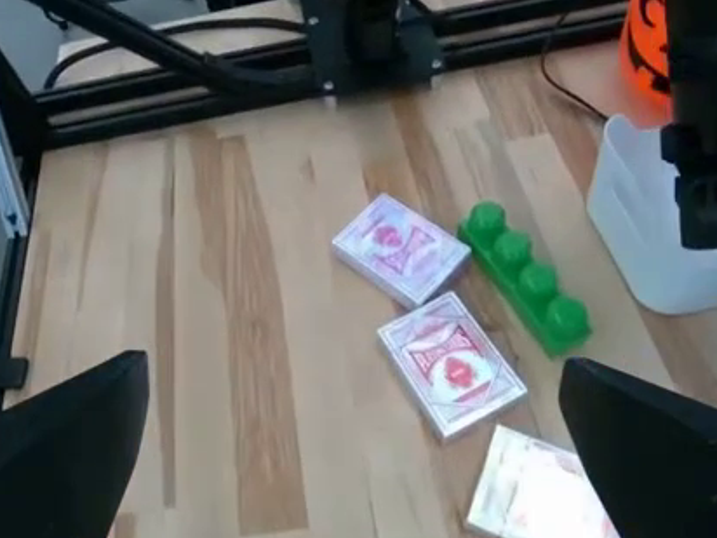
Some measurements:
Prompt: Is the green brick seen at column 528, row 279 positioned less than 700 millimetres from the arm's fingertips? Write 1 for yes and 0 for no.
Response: 1

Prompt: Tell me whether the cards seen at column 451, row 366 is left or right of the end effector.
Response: Easy: right.

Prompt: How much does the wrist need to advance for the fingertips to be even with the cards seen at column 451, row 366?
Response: The cards seen at column 451, row 366: 253 millimetres.

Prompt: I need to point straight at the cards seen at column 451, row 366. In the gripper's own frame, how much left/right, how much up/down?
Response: The alignment correction needed for the cards seen at column 451, row 366 in the gripper's frame is 90 millimetres right and 138 millimetres down.

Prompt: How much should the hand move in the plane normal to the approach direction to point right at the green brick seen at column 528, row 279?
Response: It's 148 millimetres right and 85 millimetres down in the gripper's frame.

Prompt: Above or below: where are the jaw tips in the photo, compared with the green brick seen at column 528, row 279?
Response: The jaw tips appear below the green brick seen at column 528, row 279 in the photo.

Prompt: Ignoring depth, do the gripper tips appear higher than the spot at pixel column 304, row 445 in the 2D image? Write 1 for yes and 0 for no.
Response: 1.

